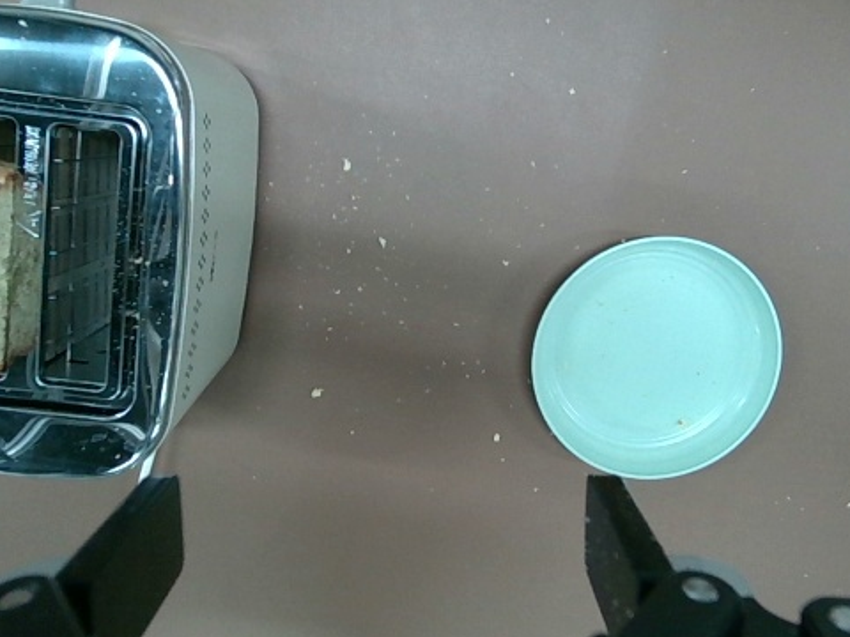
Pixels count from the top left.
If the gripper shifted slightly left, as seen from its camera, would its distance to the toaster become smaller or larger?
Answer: Smaller
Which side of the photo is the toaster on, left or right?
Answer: Left
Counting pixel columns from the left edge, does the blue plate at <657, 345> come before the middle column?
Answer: No
